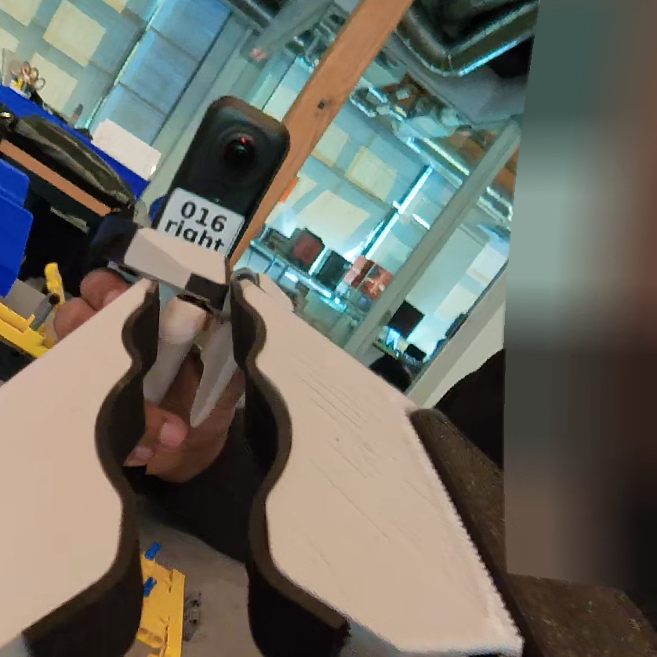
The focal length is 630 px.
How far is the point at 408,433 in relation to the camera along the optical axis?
95mm

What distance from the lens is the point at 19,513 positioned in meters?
0.071

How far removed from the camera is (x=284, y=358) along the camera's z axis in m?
0.108

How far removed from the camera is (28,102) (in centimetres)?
228.6

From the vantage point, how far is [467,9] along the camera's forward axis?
12.917ft

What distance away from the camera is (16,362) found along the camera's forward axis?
419 mm

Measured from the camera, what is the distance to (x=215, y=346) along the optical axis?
0.235 metres
